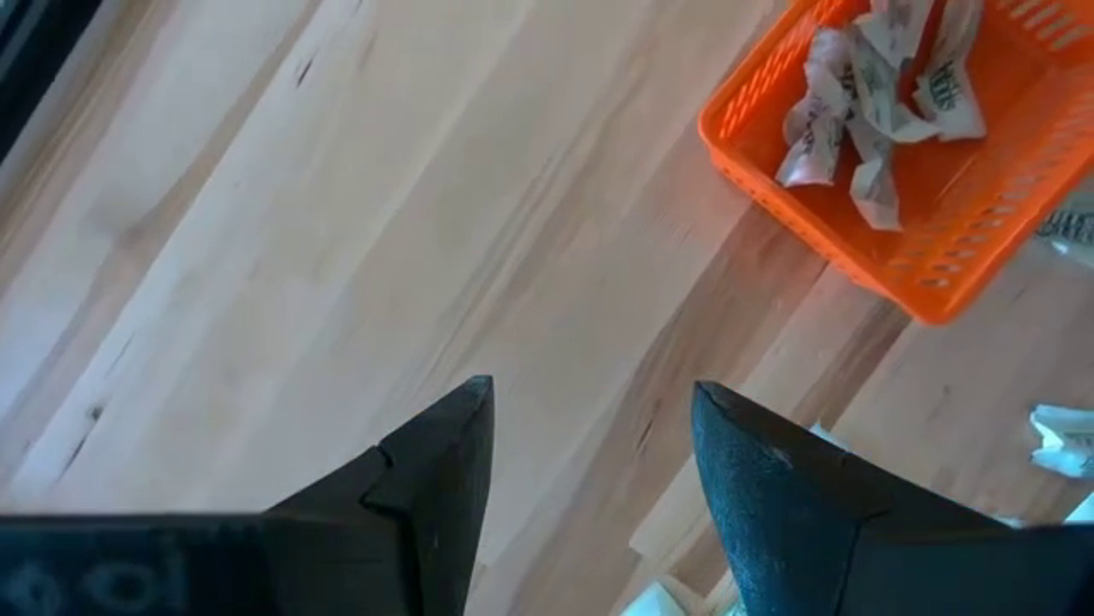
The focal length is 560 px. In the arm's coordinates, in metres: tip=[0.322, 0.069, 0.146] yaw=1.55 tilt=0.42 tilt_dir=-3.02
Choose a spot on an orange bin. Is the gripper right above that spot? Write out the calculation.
Orange bin: at (982, 189)
Going straight down, the gripper lands at: (596, 375)
Offset right in the picture ~ 0.159 m
Offset up in the picture ~ 0.076 m
Picture right, in the arm's axes = (cos(yaw), sin(yaw)) = (cos(1.55), sin(1.55)) = (0.021, 1.000)
Picture up, in the arm's axes = (-sin(yaw), cos(yaw)) = (-1.000, 0.021)
Move = offset right * picture right + offset up * picture up = 0.159 * (0.021, 1.000) + 0.076 * (-1.000, 0.021) = (-0.073, 0.161) m
Goal = tip + move = (0.322, 0.069) + (-0.073, 0.161) = (0.249, 0.230) m
Distance to move = sqrt((-0.073)**2 + 0.161**2) = 0.177 m
Lined up (within 0.02 m)? 0.177 >= 0.02, so no
